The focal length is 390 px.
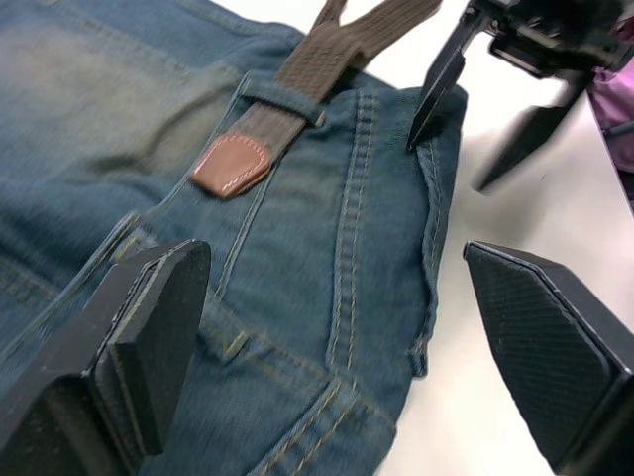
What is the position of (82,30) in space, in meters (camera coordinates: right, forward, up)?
(-0.179, 0.293, 0.158)

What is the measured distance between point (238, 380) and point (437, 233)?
0.130 meters

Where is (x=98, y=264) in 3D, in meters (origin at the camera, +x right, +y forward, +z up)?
(-0.095, 0.169, -0.012)

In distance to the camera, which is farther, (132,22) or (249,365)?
(132,22)

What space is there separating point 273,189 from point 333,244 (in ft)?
0.160

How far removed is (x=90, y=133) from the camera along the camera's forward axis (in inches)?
9.46

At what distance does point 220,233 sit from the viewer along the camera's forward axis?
20.5cm

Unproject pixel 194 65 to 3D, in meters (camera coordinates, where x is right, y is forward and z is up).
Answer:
(-0.090, 0.284, 0.126)

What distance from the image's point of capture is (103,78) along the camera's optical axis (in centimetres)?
26.8

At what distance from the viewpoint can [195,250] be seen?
0.291 ft

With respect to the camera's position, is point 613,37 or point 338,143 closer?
point 613,37

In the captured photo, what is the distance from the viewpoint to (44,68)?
0.266m

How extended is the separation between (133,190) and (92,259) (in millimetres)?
57

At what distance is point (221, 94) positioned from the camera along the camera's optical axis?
0.268 m

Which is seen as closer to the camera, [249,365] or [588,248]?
[249,365]

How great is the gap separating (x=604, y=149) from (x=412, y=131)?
18.6 centimetres

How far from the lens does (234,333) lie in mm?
171

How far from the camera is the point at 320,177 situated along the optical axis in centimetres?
23.8

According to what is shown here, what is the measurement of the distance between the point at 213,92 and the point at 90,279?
0.159 metres

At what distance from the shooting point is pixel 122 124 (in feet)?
0.813

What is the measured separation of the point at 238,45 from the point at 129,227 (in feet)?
0.613
